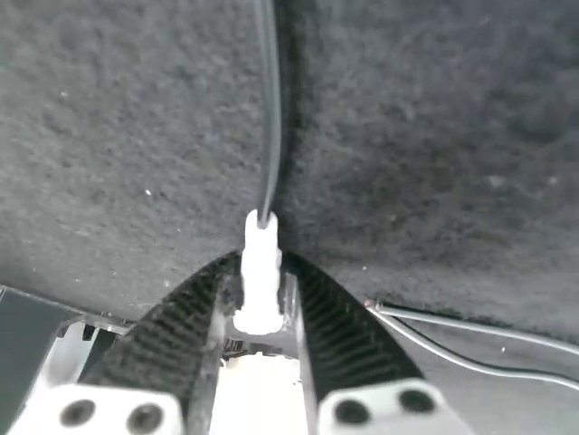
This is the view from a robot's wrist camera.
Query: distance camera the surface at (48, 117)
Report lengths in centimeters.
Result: 8.8
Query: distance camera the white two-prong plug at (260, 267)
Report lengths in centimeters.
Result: 11.3
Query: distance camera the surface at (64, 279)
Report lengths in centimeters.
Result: 19.1
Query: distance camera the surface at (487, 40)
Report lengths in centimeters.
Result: 5.4
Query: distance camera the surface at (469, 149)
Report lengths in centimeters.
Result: 7.0
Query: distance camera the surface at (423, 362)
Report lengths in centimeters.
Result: 18.6
